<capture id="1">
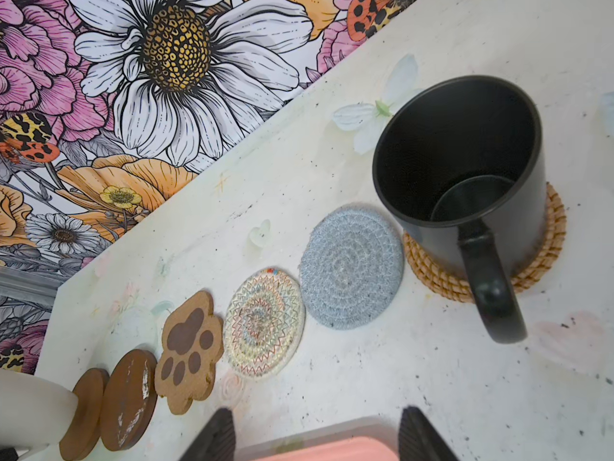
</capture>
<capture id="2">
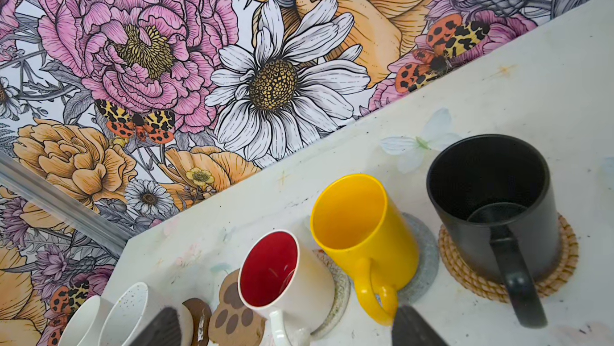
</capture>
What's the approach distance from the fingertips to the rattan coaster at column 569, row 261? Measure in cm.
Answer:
12 cm.
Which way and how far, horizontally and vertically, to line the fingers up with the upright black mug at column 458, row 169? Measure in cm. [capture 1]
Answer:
11 cm right and 3 cm up.
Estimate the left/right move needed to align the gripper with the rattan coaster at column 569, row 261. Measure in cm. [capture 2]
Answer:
24 cm right.
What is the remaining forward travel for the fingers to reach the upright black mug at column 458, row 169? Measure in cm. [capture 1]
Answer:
17 cm.
